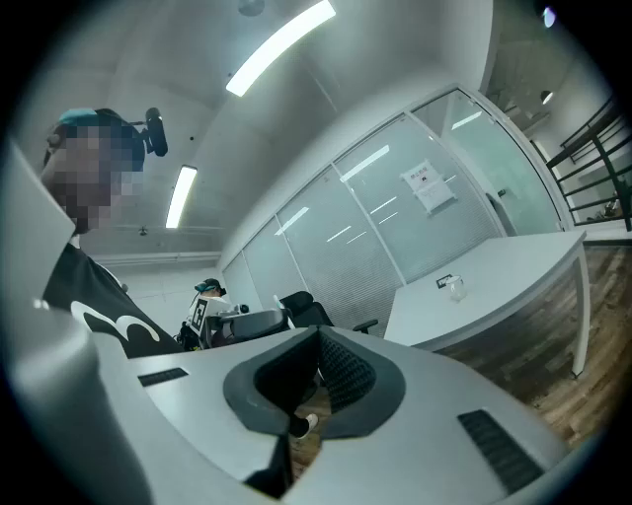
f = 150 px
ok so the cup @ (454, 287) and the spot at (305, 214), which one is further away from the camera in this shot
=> The spot at (305, 214).
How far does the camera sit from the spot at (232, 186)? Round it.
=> About 2.5 meters.
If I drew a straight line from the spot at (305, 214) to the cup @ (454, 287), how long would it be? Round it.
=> About 1.7 meters.
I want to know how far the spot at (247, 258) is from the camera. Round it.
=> About 2.5 meters.
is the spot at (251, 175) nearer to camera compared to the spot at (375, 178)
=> No.
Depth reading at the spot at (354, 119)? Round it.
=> About 1.5 meters.
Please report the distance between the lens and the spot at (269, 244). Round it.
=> About 2.3 meters.
